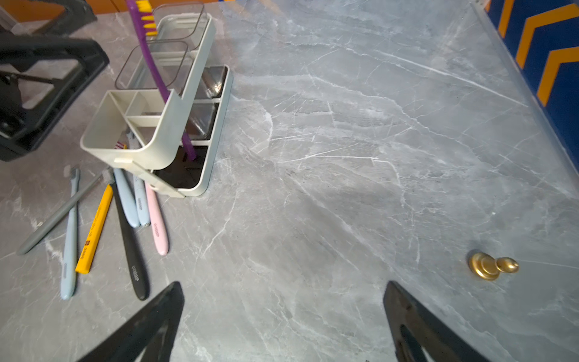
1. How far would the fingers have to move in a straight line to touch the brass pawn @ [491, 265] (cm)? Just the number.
24.1
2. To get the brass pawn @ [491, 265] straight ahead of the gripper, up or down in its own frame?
down
